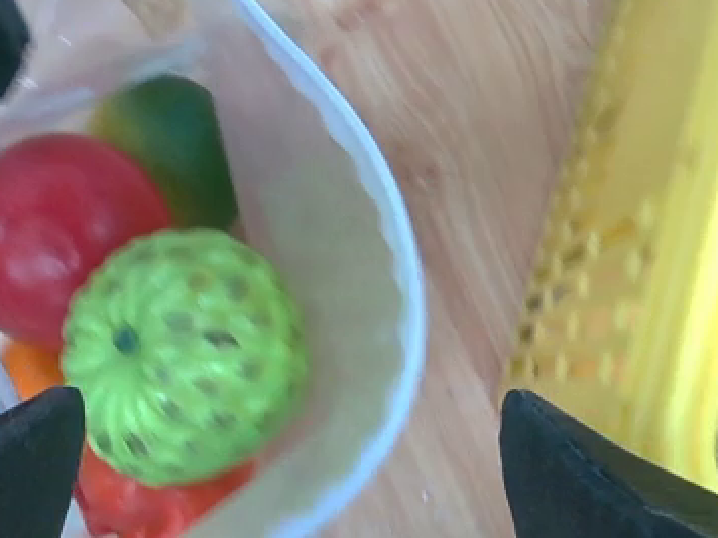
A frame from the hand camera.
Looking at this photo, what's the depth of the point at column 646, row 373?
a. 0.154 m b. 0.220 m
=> a.
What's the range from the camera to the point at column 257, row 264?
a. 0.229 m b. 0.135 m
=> a.
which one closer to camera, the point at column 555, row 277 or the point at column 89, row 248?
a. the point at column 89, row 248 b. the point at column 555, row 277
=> a.
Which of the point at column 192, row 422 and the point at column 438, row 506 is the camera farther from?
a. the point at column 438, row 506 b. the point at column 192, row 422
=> a.
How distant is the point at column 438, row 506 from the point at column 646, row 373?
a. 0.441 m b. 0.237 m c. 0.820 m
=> b.
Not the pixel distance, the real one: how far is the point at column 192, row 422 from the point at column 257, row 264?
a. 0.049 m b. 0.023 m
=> a.
